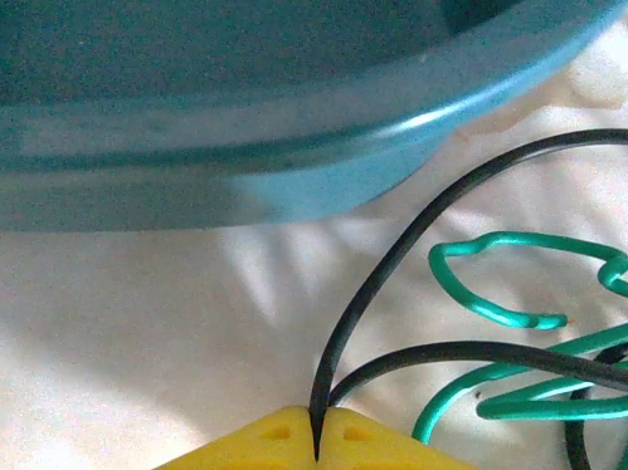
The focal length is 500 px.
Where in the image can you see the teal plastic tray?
(296,138)

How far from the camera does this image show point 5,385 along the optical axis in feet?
0.323

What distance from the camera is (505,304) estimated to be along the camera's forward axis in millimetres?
100

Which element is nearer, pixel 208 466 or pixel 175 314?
pixel 208 466

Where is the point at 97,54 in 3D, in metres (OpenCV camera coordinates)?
(-0.050, -0.041, 0.115)

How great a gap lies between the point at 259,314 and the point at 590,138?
0.260 ft

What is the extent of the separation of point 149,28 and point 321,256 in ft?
0.220

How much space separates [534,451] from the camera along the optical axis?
3.65 inches

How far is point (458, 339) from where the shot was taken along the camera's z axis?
0.098m

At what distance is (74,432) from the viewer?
96 millimetres

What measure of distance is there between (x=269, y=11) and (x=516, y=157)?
64mm

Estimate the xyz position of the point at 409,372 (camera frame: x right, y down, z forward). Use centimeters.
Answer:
(1.9, 2.7, 9.7)

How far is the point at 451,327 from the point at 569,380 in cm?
2.3

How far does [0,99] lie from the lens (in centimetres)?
11.3

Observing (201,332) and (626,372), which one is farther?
(201,332)

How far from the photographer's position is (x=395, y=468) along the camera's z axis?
0.071 m

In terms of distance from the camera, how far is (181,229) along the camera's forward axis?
4.05 inches

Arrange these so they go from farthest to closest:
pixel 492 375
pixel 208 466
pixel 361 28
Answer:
pixel 361 28 > pixel 492 375 > pixel 208 466
